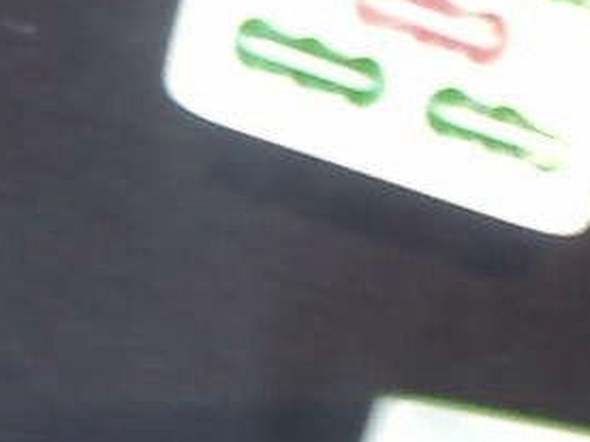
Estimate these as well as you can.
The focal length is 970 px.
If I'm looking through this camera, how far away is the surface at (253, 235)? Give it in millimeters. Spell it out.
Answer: one hundred twenty-four millimetres
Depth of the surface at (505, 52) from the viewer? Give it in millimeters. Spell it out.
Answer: ninety-three millimetres
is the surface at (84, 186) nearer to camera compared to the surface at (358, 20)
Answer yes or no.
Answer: no
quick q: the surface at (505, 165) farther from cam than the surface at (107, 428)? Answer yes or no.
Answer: no
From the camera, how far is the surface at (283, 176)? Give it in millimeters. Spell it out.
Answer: one hundred twenty-one millimetres
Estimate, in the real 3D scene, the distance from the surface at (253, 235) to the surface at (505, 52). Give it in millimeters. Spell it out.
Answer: forty-four millimetres
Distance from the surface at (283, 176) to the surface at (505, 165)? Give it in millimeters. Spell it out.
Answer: thirty-three millimetres
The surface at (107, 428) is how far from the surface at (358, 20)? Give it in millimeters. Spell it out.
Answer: sixty-nine millimetres
